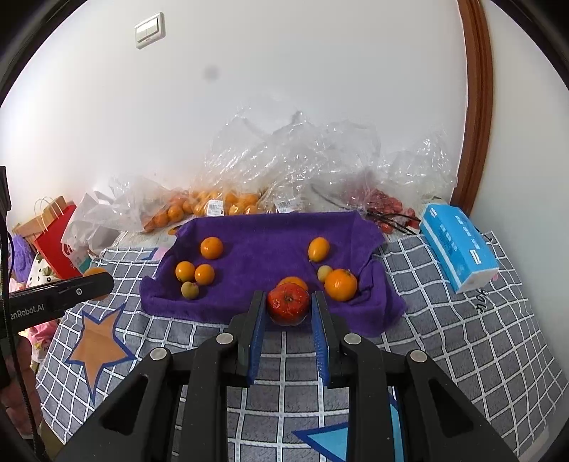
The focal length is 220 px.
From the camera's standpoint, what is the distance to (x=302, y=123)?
0.426 m

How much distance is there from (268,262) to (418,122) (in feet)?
1.545

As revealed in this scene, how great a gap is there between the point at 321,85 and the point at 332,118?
81 mm

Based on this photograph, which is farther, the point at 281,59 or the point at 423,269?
the point at 281,59

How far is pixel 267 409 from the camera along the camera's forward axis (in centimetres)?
18.7

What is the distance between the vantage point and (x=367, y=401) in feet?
0.152

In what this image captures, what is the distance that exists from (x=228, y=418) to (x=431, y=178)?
54.6 centimetres

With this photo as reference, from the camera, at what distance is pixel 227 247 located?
1.294ft

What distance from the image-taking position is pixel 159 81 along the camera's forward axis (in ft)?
1.162

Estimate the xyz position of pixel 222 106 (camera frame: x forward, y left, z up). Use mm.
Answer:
(413, 150, 308)

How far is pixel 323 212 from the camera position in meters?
0.413

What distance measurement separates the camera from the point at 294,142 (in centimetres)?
37.5

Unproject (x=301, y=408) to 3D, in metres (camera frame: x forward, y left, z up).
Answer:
(0.185, -0.014, -0.179)

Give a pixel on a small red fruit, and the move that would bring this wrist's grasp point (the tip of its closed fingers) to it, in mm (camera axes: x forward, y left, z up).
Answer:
(288, 304), offset (-20, 1, 5)

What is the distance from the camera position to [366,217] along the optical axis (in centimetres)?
40.1

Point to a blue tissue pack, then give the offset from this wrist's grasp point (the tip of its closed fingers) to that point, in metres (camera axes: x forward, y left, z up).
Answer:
(458, 242), offset (0.132, -0.258, 0.036)

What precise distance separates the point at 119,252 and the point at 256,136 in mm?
415

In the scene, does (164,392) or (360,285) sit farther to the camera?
(360,285)

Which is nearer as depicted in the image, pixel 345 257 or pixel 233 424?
pixel 233 424
